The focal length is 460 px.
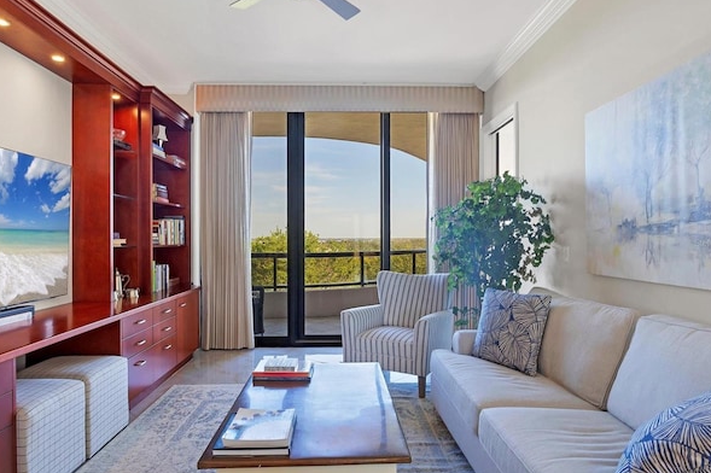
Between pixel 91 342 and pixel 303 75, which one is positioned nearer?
pixel 91 342

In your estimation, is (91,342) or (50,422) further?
(91,342)

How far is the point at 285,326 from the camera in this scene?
202 inches

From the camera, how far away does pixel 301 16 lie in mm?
3356

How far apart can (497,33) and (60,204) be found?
11.6 ft

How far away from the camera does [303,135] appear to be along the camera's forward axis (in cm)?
507

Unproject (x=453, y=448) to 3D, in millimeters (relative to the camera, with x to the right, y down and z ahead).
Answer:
(553, 1199, 2572)

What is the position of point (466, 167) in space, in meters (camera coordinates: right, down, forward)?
(1.21, -0.76, 5.01)

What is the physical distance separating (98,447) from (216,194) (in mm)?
2815

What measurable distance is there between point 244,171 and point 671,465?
437 centimetres

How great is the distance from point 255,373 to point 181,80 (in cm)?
342

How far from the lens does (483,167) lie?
4981 millimetres

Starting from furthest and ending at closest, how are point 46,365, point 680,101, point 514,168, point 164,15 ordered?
point 514,168 → point 164,15 → point 46,365 → point 680,101

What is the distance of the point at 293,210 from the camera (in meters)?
5.04

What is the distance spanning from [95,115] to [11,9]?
1.15 m

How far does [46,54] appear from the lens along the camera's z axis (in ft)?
9.47

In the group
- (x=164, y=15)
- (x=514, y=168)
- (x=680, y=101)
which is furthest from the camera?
(x=514, y=168)

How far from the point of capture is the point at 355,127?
17.0 ft

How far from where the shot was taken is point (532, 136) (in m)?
3.69

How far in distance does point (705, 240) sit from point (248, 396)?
83.8 inches

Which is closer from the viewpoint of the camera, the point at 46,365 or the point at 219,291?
the point at 46,365

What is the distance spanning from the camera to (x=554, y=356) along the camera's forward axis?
8.15 feet

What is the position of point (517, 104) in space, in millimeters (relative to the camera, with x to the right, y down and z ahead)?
(1399, -1143, 3976)
